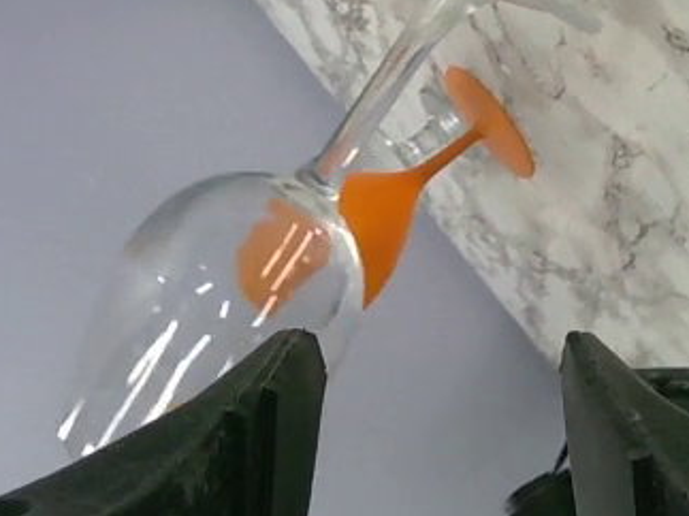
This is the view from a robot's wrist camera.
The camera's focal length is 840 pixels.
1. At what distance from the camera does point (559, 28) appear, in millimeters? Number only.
300
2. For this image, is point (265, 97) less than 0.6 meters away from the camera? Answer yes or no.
No
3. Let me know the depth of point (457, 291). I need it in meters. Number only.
0.895
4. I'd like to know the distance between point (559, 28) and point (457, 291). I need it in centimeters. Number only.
60.8
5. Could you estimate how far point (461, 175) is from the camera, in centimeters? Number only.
60.5
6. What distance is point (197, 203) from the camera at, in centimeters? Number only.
23.1
